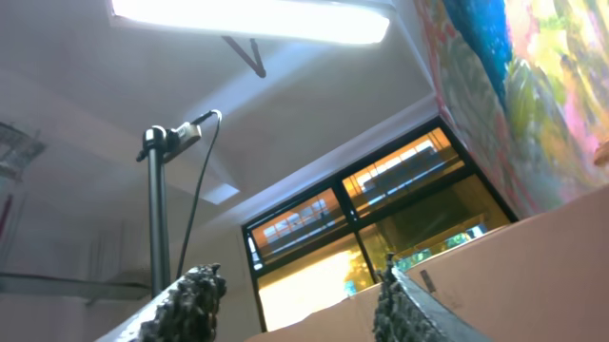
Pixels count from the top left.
Q1. How much distance separates the camera from the spot at 67,274? In feet, please.
A1. Approximately 10.8ft.

Q2. Distance from camera to the spot at 88,41: does it exceed 3ft?
A2. Yes.

Q3. the depth at the spot at 223,238? In feet, please.
A3. Approximately 11.9ft.

Q4. Taking the spot at 532,35 as the closer one, how much farther is the spot at 168,59? In feet, please.
A4. Approximately 3.8ft.

Q5. Which of the spot at 189,180 and the spot at 545,175 is at the front, depth-wise?
A5. The spot at 545,175.

Q6. In the actual world, the spot at 88,41 is how far from the spot at 532,35? In feet, please.
A6. Approximately 7.6ft.

